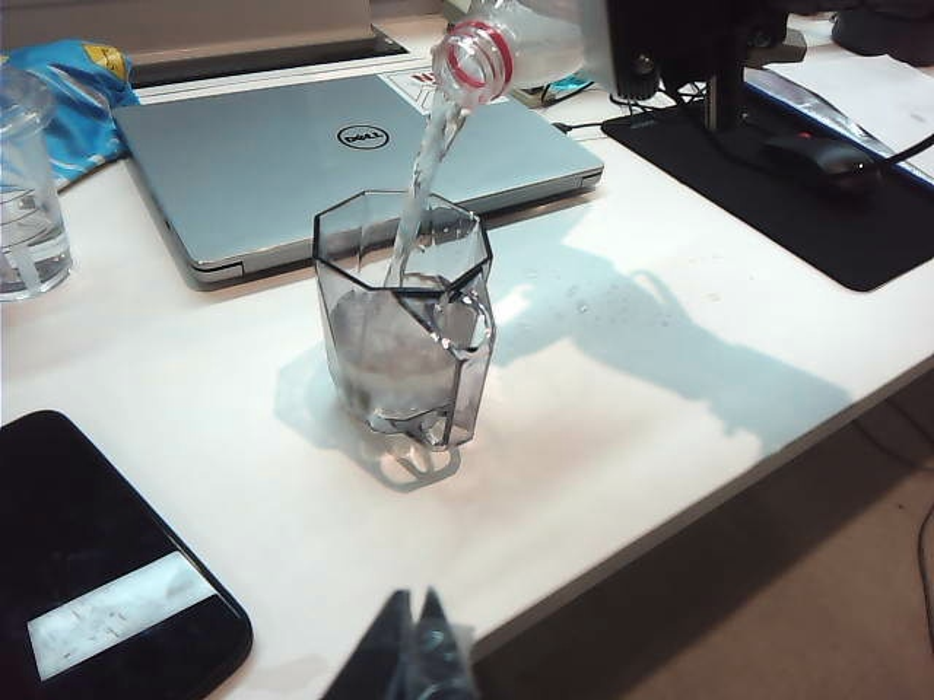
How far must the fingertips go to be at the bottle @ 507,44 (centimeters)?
approx. 24.0 cm

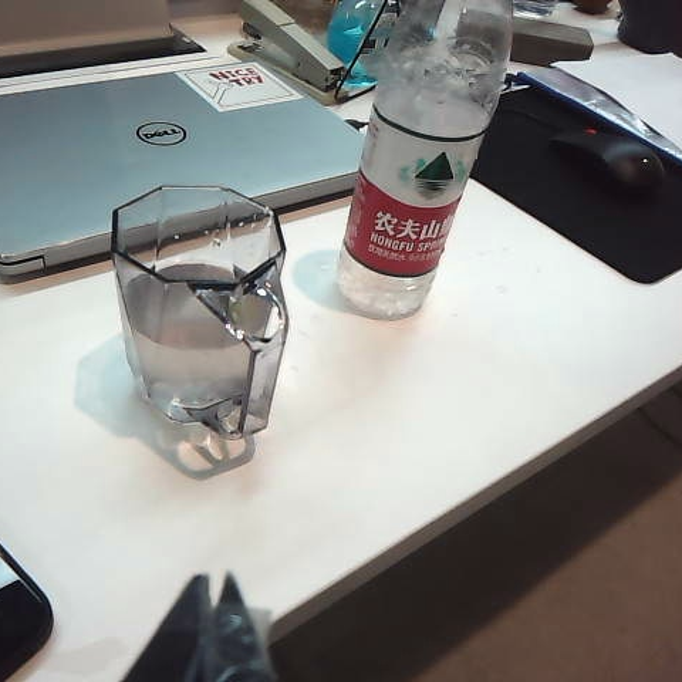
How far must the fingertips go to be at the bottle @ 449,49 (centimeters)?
approx. 29.0 cm

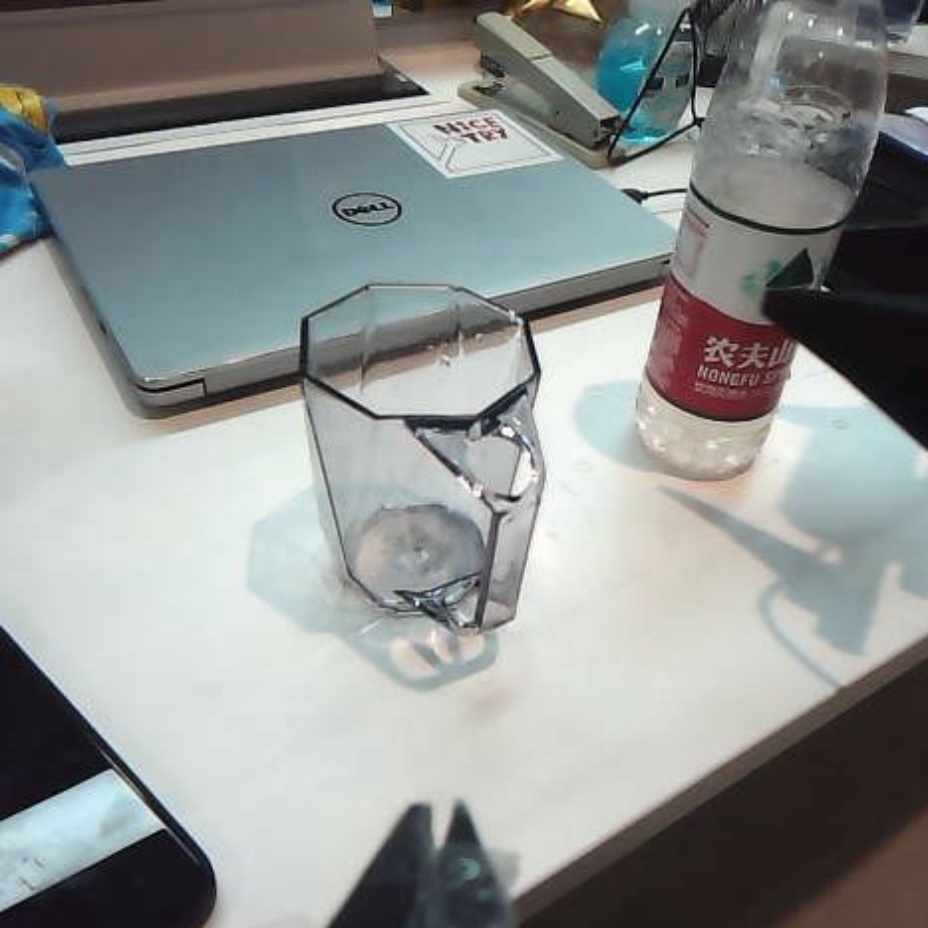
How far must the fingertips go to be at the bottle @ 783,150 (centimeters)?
approx. 28.7 cm

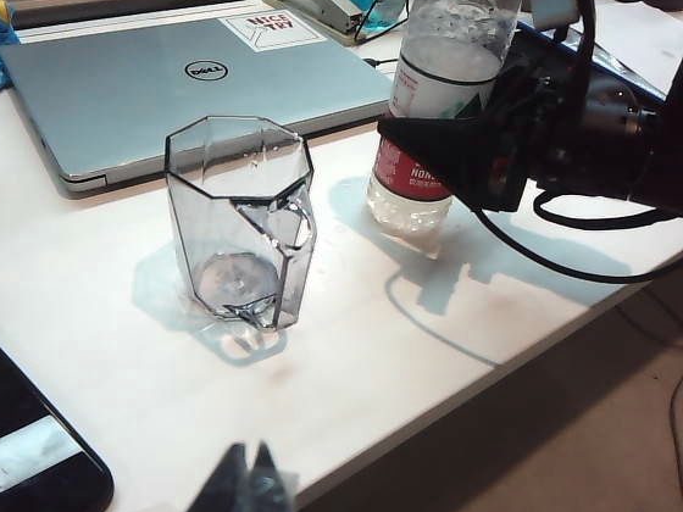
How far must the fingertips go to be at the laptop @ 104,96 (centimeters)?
approx. 44.2 cm

